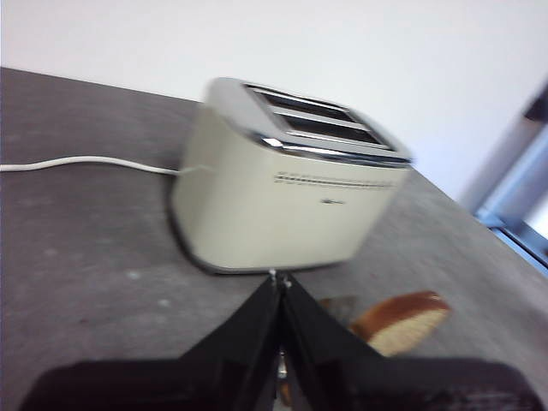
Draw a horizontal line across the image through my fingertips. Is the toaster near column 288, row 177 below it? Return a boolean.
False
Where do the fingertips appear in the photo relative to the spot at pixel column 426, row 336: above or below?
Above
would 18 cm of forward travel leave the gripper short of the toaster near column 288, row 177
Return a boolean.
True
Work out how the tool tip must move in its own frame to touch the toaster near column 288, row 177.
0.7 cm to the right; 3.1 cm down; 23.6 cm forward
